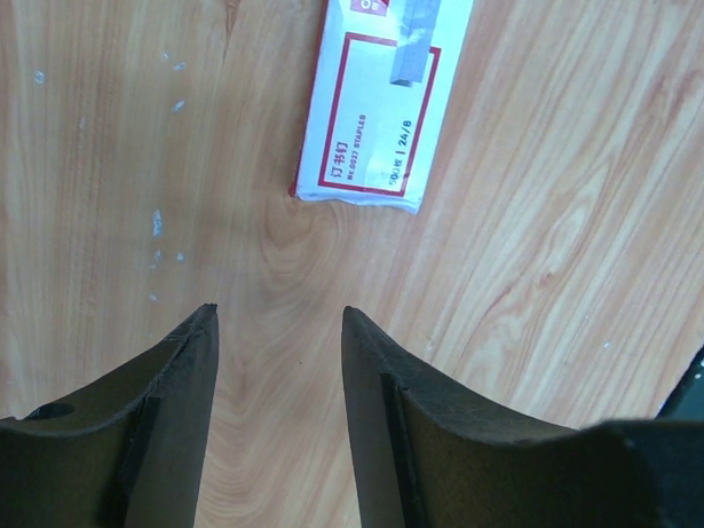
Q1. How far must the fingertips go to be at the white-and-red box near (397, 18)?
[a] 89 mm
[b] 48 mm
A1. [a]

